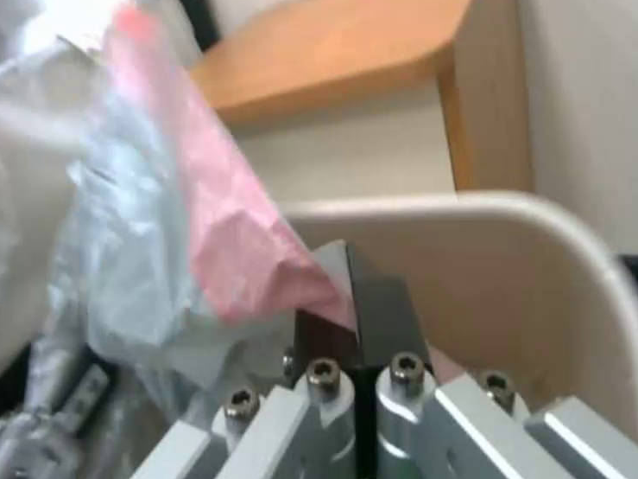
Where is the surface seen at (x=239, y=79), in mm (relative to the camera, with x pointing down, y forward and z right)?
(-122, 423, -80)

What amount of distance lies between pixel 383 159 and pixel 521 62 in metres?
0.339

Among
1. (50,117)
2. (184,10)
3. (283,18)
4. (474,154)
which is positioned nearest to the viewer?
(474,154)

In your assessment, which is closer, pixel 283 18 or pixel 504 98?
pixel 504 98

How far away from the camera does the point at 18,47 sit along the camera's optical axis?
1.814ft

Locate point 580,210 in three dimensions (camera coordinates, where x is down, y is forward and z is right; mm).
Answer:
(-34, 650, 404)

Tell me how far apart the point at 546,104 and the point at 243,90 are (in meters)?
0.449

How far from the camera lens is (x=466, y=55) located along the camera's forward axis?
311mm

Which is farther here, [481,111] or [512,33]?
[512,33]

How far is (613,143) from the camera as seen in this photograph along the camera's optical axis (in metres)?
0.584

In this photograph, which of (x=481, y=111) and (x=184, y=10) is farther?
(x=184, y=10)

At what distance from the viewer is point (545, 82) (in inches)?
22.95

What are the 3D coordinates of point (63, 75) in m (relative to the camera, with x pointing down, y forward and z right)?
(-0.154, 0.519, -0.321)

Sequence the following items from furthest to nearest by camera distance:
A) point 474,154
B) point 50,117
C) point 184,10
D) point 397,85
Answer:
1. point 184,10
2. point 50,117
3. point 474,154
4. point 397,85

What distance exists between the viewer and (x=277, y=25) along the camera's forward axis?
0.561 metres

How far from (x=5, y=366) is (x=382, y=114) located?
1.380 ft

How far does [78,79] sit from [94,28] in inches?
2.13

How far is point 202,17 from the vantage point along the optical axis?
0.742 meters

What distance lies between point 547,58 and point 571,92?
0.050 metres

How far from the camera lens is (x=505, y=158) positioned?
17.66 inches

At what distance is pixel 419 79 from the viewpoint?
27.8 cm

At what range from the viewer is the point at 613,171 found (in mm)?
602

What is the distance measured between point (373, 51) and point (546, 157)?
1.424 feet
